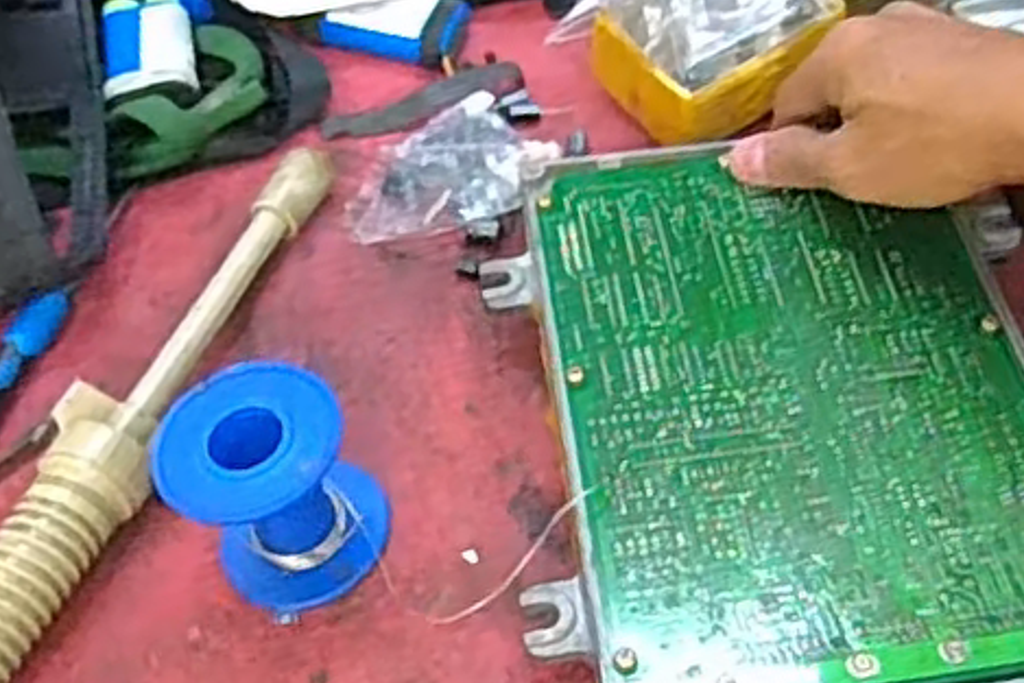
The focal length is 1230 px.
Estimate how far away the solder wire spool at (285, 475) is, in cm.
37.5
